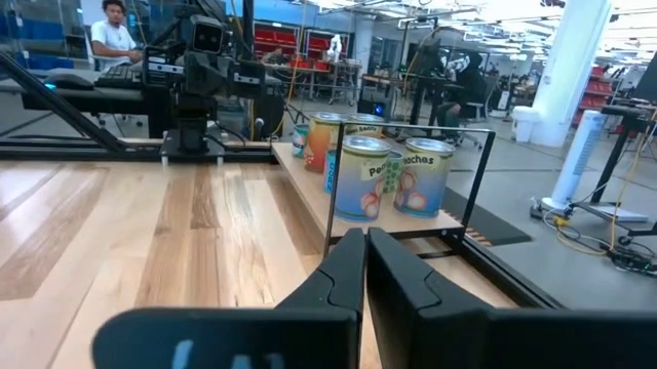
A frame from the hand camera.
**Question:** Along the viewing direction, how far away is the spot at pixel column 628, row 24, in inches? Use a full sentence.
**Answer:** The spot at pixel column 628, row 24 sits 159in from the camera.

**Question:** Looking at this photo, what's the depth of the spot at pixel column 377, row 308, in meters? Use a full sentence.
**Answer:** The camera is separated from the spot at pixel column 377, row 308 by 0.09m.

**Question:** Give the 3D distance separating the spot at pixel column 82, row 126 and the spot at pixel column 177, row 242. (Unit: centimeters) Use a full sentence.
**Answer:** The distance separating the spot at pixel column 82, row 126 and the spot at pixel column 177, row 242 is roughly 38cm.

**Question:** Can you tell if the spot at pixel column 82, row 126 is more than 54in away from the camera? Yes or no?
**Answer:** no

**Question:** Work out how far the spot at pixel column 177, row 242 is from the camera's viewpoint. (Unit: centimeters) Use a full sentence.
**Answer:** In camera coordinates, the spot at pixel column 177, row 242 has a depth of 42cm.

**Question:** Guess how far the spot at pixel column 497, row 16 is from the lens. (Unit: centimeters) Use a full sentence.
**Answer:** The spot at pixel column 497, row 16 is at a depth of 426cm.

